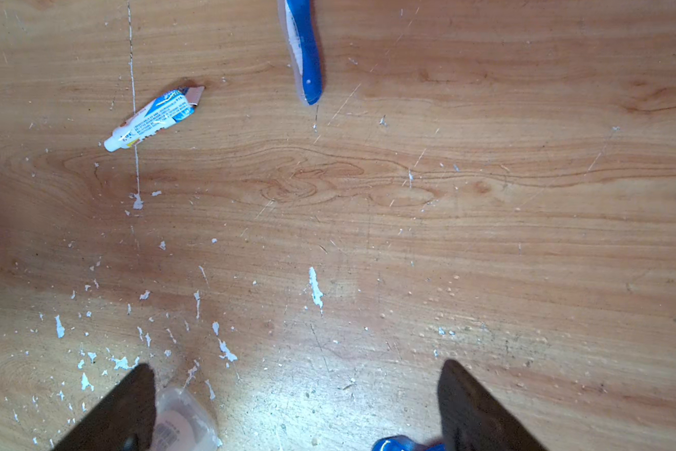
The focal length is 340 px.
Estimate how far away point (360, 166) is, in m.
0.256
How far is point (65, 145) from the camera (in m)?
0.335
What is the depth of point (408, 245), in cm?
24.4
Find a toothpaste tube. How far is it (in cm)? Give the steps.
Pixel: (170, 107)
Endpoints: (104, 145), (203, 90)
Size in the image = √((203 - 104)² + (145 - 90)²) = 113 px
Physical size ≈ 10.2 cm
Distance from the camera = focal length · physical size / size in the image = 340 · 10.2 / 113 = 30.7 cm
